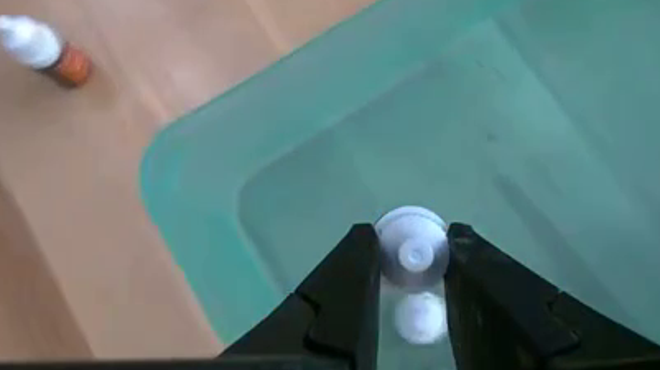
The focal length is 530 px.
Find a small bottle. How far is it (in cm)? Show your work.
Pixel: (32, 40)
Edge pixels: (31, 66), (52, 29)
Size in pixels = sqrt((52 - 31)^2 + (66 - 29)^2) = 43 px
Actual size ≈ 1.8 cm
Distance from the camera = focal length * actual size / size in pixels = 530 * 1.8 / 43 = 22.2 cm
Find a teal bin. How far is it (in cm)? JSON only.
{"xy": [598, 92], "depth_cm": 23.3}
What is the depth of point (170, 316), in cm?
22.2
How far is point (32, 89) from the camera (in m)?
0.249
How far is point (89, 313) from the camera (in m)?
0.224
